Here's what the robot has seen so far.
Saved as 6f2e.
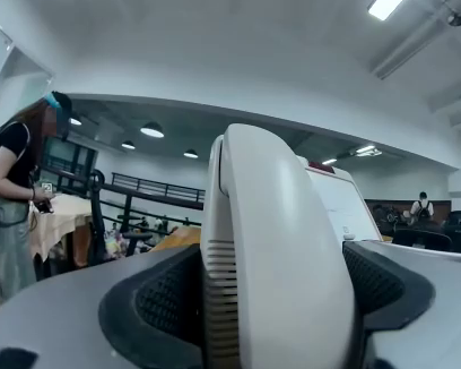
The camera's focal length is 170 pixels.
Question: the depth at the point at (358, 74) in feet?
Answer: Approximately 6 ft.

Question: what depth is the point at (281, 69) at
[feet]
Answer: I'd estimate 6 ft.

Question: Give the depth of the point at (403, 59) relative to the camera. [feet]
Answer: 4 ft from the camera.

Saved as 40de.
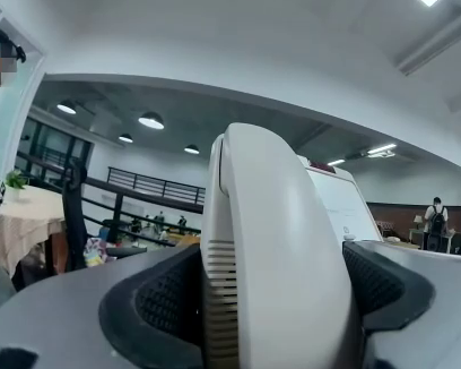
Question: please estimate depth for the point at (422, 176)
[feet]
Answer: 10 ft.

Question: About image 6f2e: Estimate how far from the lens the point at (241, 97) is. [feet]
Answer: 6 ft, roughly.

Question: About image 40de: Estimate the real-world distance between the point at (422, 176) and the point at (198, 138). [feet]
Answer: It comes to 26 ft.

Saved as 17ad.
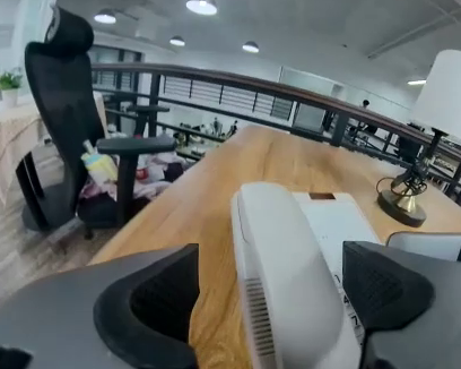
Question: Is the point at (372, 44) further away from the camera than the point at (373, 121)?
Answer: Yep.

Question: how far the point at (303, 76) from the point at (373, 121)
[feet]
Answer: Just about 20 ft.

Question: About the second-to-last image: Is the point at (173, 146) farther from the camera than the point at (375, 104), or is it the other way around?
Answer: The point at (173, 146) is more distant.

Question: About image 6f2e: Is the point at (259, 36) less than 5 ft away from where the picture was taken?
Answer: Nope.

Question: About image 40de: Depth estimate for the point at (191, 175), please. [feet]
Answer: 22 ft, roughly.

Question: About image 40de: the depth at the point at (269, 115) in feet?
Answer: The point at (269, 115) sits about 15 ft away.

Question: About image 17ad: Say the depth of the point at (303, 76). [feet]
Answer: The camera is 17 ft from the point at (303, 76).

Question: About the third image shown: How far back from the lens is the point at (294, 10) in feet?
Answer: Approximately 9 ft.

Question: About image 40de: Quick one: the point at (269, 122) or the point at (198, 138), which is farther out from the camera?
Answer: That would be the point at (198, 138).

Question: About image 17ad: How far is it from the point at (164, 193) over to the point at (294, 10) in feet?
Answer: They're about 17 ft apart.

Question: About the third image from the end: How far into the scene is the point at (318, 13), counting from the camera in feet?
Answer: It's roughly 5 ft from the lens.

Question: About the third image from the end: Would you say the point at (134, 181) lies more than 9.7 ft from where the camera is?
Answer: Yep.

